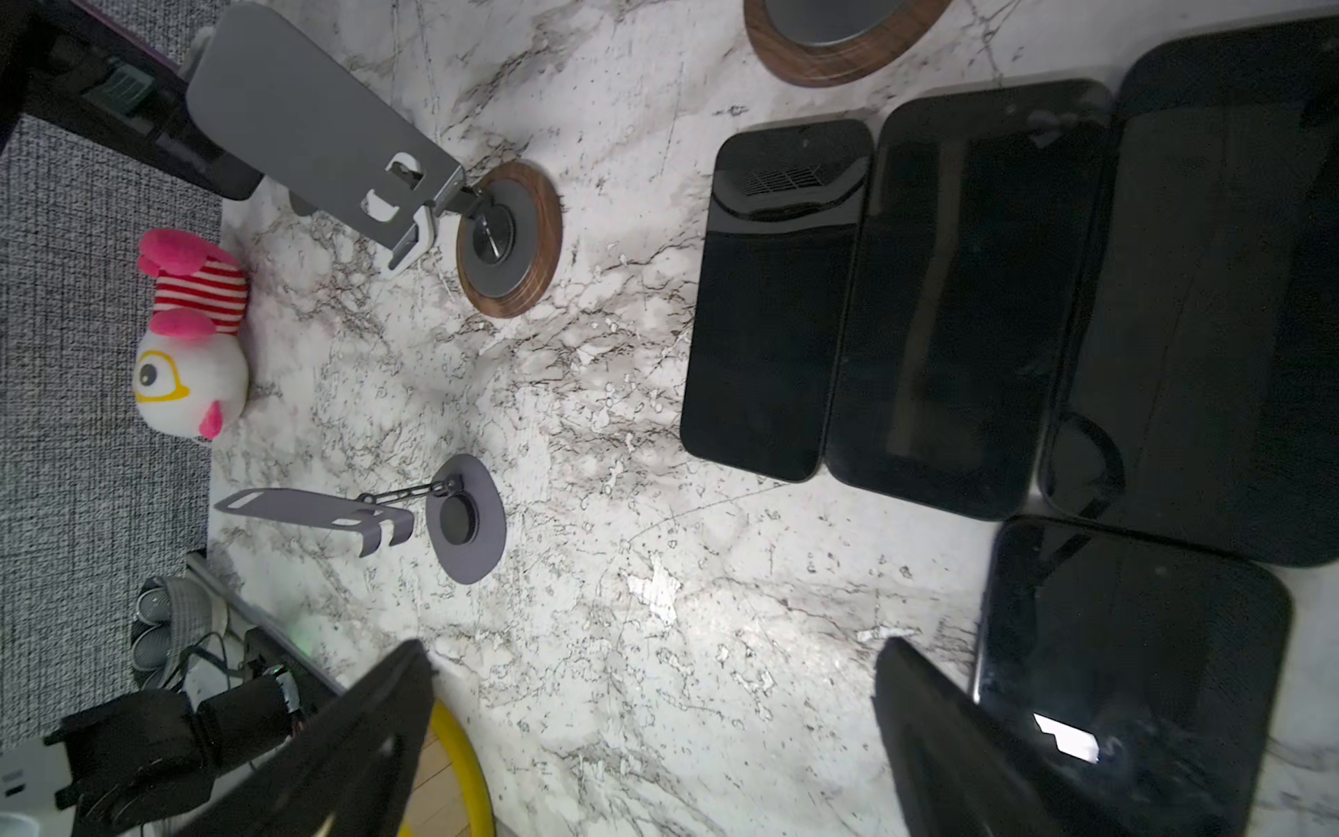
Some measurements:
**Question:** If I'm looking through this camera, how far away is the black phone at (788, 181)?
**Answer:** 0.209 m.

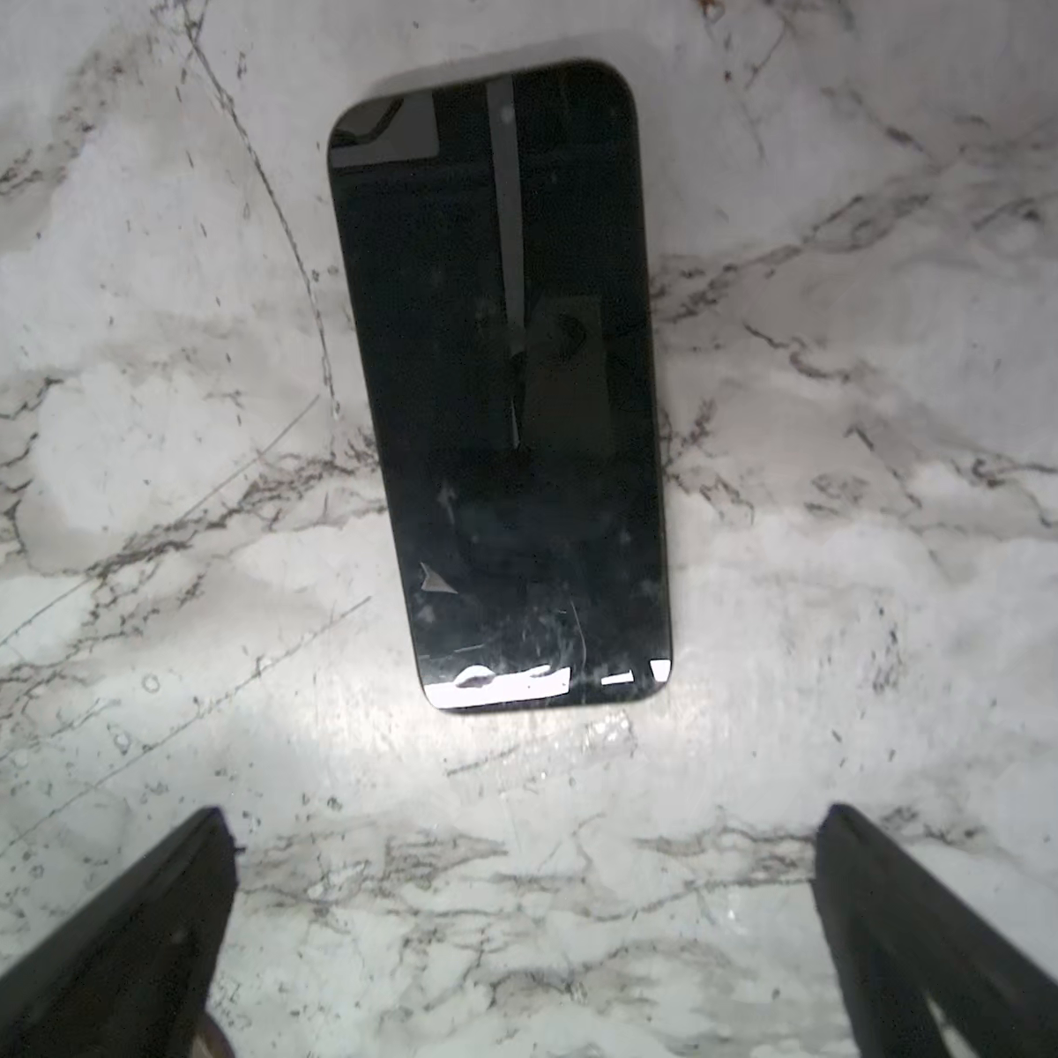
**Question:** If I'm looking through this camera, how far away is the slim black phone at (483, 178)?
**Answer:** 0.135 m.

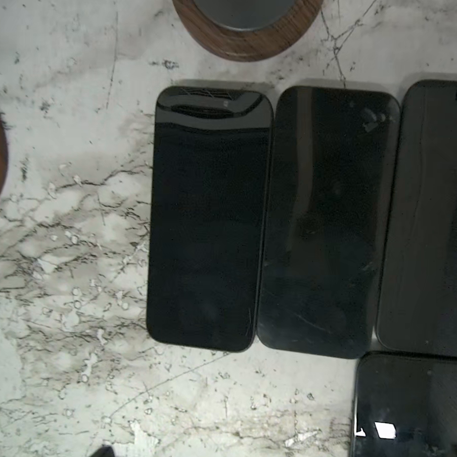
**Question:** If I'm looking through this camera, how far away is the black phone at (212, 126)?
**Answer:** 0.200 m.

